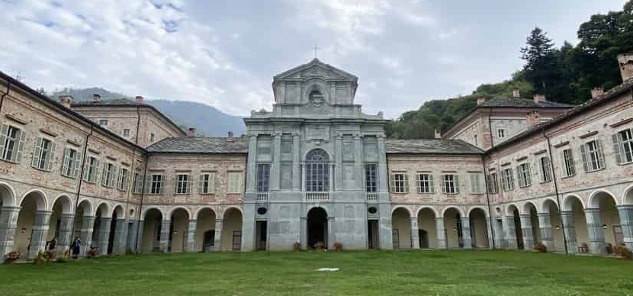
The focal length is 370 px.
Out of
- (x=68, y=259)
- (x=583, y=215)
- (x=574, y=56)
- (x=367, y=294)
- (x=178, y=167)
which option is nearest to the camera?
(x=367, y=294)

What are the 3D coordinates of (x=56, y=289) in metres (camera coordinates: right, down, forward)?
(-7.58, 4.12, 10.87)

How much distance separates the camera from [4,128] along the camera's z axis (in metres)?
16.6

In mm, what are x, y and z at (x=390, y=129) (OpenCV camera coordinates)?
(13118, -3302, 64965)

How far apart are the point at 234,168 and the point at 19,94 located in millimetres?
15877

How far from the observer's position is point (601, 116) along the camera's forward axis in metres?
18.9

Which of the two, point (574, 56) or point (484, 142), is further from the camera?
point (574, 56)

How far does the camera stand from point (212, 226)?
31904mm

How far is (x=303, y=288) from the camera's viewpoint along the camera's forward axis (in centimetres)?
1063

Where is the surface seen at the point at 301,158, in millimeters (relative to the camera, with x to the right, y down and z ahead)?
(-1205, 835, 30147)

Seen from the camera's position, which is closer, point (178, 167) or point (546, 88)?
point (178, 167)

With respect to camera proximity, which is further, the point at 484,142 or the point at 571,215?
the point at 484,142

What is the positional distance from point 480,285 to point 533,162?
17046 mm

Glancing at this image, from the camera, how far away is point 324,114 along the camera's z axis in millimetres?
31128

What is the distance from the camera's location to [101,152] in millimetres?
24372

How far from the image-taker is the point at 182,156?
30860 mm

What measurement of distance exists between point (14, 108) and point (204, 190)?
49.4 feet

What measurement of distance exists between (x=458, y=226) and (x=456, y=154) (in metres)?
6.72

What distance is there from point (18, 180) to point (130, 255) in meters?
11.0

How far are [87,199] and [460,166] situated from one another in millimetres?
27826

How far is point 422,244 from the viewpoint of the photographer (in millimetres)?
32975

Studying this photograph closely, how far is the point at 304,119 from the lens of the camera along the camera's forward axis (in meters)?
30.6

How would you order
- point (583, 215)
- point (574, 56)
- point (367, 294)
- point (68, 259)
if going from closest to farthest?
point (367, 294), point (68, 259), point (583, 215), point (574, 56)
